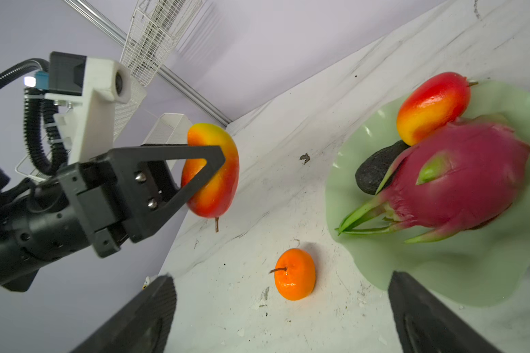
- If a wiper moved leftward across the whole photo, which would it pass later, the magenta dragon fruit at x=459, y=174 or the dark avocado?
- the dark avocado
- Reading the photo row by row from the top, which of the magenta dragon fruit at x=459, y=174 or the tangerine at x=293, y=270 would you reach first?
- the magenta dragon fruit
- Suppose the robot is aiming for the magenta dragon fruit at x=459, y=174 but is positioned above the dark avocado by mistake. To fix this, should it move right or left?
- right
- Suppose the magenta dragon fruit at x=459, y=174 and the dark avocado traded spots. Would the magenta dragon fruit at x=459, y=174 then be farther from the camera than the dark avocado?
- yes
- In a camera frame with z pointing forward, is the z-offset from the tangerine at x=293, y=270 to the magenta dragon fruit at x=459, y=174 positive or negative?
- negative
